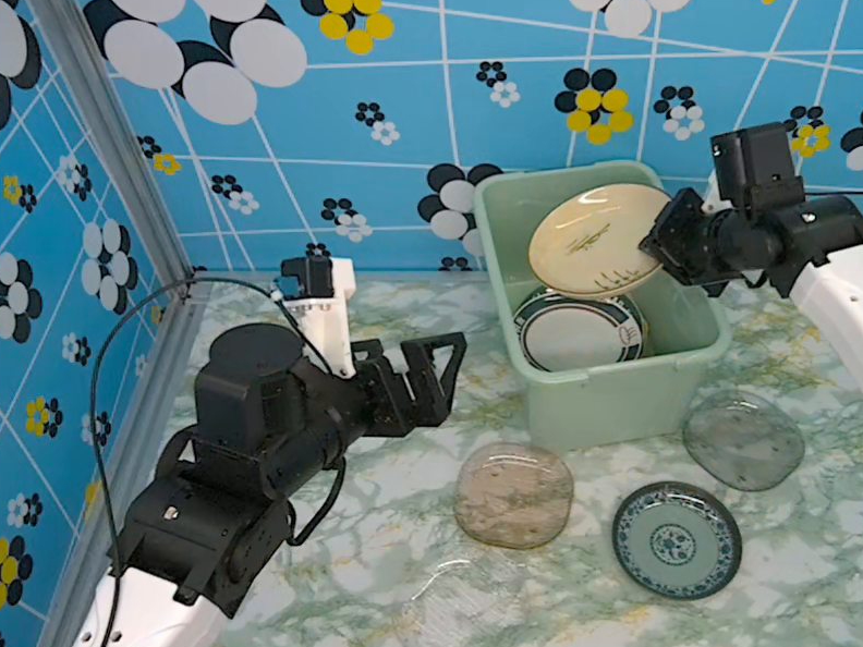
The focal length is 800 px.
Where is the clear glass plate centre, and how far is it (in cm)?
(464, 617), 89.4 cm
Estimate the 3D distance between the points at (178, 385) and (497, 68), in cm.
60.8
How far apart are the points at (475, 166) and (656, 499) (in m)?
0.515
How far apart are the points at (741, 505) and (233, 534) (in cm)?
68.3
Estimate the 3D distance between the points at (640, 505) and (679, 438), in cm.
11.1
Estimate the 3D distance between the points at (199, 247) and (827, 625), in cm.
101.3
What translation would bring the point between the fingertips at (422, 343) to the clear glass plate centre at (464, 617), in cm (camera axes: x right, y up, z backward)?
2.4, -30.4, -20.3
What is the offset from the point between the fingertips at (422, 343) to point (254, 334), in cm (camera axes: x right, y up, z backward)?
-8.7, 0.5, 17.7
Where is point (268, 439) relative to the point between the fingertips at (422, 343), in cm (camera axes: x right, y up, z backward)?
-7.8, -6.2, 17.9
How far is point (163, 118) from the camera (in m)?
1.060
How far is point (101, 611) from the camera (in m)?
0.450
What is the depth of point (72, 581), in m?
0.976
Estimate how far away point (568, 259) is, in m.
0.905
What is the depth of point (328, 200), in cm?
116.6
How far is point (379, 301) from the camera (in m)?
1.208
